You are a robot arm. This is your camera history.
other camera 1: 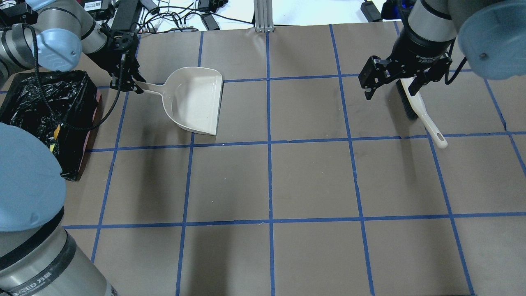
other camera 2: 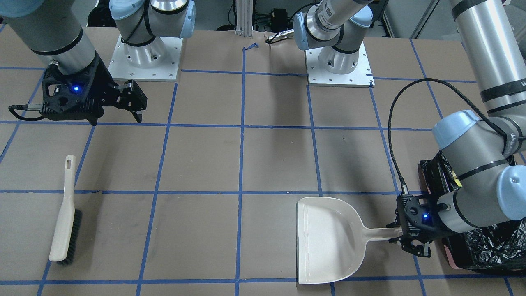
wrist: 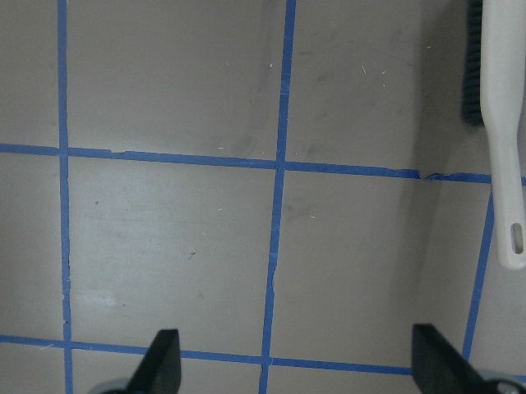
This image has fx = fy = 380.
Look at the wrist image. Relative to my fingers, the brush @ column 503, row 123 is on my right.
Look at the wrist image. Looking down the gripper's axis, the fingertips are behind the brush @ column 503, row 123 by 8 in.
